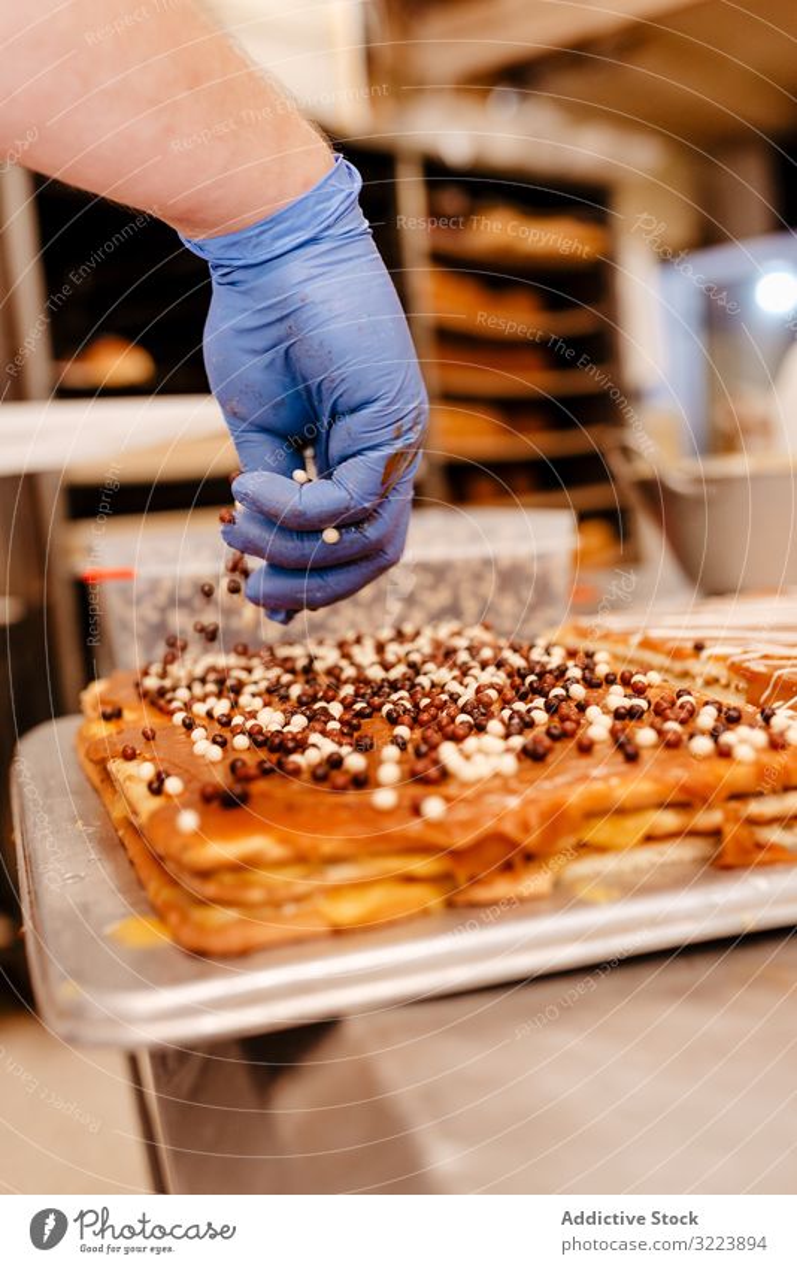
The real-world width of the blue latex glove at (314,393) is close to 8.2 cm.
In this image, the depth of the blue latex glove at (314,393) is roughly 61.9 cm.
